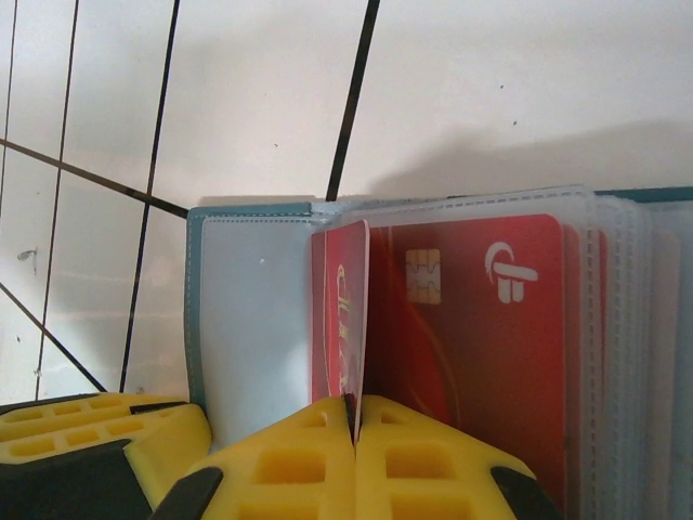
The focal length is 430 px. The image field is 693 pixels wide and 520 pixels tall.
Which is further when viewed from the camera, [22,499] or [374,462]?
[22,499]

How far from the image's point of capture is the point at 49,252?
25.1 centimetres

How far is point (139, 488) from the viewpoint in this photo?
0.119m

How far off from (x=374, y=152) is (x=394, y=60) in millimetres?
24

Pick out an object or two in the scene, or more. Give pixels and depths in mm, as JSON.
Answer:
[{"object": "card holder", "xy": [250, 326], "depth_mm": 144}, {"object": "red card", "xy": [345, 314], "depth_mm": 103}]

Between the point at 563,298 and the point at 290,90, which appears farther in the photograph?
the point at 290,90

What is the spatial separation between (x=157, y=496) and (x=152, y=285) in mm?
88

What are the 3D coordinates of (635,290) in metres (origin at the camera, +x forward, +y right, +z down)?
(0.071, 0.049, 0.004)

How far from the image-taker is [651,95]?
78mm

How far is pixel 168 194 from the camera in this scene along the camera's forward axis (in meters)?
0.174

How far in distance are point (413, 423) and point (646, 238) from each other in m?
0.051

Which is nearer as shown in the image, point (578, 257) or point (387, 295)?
point (578, 257)

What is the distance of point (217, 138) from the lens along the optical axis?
154mm

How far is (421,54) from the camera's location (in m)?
0.105

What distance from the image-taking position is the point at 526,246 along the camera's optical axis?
0.079m

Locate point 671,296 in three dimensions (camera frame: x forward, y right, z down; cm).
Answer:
(7.0, 5.4, 0.5)

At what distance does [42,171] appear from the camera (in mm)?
257

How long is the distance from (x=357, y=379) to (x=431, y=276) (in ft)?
0.092
